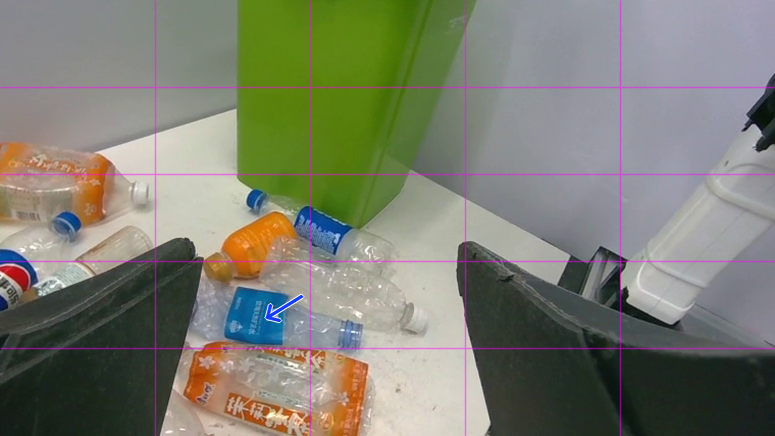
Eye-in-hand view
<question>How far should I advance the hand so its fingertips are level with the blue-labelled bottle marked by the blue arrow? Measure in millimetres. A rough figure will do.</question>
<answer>around 121 millimeters</answer>
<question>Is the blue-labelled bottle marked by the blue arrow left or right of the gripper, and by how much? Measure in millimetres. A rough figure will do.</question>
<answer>left by 75 millimeters</answer>
